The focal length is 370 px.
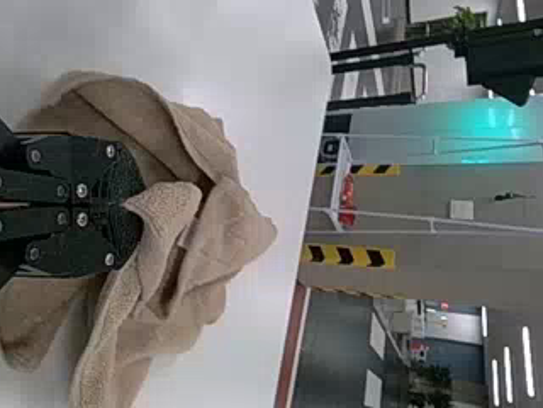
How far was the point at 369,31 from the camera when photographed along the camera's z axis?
18.507 feet

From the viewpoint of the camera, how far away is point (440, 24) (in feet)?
32.015

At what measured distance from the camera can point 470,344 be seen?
12710 millimetres

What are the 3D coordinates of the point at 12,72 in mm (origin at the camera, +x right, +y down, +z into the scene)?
(-162, -82, 228)

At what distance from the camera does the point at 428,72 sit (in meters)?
8.889

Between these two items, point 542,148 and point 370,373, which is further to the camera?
point 370,373

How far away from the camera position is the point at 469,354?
1266.9cm

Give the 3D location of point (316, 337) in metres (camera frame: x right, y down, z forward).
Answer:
(0.429, 1.277, 3.532)

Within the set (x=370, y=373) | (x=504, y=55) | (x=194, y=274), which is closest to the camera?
(x=194, y=274)

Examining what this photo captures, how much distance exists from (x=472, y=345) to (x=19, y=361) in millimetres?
15157

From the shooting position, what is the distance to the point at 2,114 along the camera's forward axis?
22.2 centimetres

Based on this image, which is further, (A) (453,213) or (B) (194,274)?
(A) (453,213)

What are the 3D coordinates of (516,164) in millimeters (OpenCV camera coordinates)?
(1494, -243, 2233)

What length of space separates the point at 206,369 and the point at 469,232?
6.519ft

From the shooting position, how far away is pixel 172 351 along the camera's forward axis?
1.029 ft

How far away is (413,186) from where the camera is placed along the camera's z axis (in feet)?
7.901

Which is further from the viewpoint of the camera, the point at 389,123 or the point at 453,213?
the point at 389,123

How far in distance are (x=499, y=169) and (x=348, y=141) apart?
39.04 inches

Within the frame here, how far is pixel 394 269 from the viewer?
2.303 meters

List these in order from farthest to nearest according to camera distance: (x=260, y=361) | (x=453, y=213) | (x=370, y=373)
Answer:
(x=370, y=373)
(x=453, y=213)
(x=260, y=361)

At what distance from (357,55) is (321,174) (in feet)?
2.839

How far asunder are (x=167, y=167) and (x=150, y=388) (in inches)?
8.02

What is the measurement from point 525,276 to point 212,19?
2.217 m
